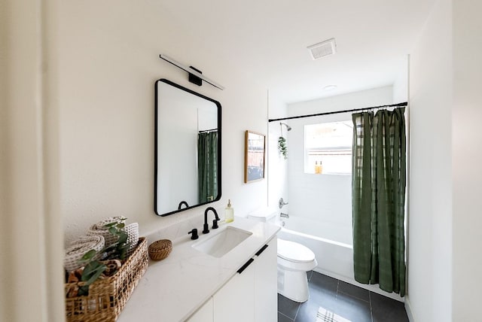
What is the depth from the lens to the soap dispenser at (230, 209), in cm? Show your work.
Edges: (229, 199), (229, 222)
Actual size across the line of sight ≈ 19.6 cm
Apparent size = 222 - 199 = 23 px
Focal length ≈ 180 px
Distance from the camera = focal length * actual size / apparent size = 180 * 19.6 / 23 = 153.4 cm
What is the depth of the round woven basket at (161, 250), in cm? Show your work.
Edges: (148, 249), (172, 249)
Actual size across the line of sight ≈ 13.2 cm
Apparent size = 172 - 148 = 24 px
Distance from the camera = focal length * actual size / apparent size = 180 * 13.2 / 24 = 99.0 cm
